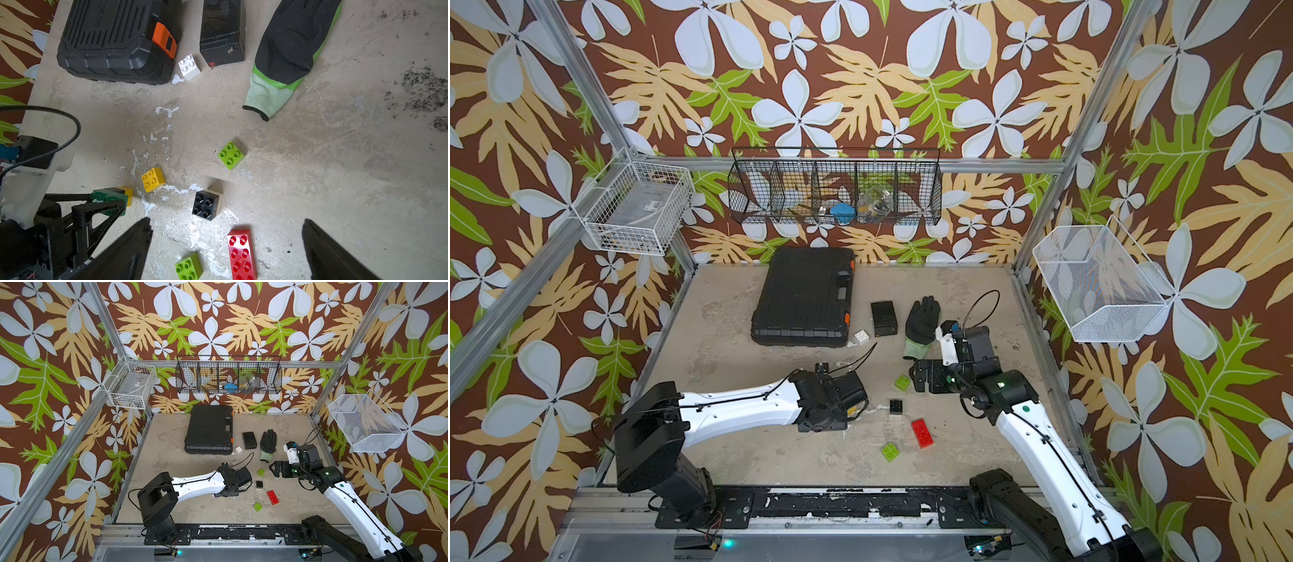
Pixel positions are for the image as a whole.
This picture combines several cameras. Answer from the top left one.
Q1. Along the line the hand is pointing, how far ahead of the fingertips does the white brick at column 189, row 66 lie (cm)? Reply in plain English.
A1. Close to 26.6 centimetres.

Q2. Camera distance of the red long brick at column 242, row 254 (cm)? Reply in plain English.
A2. About 22.2 centimetres.

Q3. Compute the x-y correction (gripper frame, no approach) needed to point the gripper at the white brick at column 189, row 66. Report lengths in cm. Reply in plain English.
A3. 6.7 centimetres left and 6.9 centimetres up, roughly.

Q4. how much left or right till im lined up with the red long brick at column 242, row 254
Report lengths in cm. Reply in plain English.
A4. 2.6 centimetres right or so.

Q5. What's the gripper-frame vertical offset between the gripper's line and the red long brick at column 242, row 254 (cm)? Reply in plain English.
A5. Roughly 14.7 centimetres down.

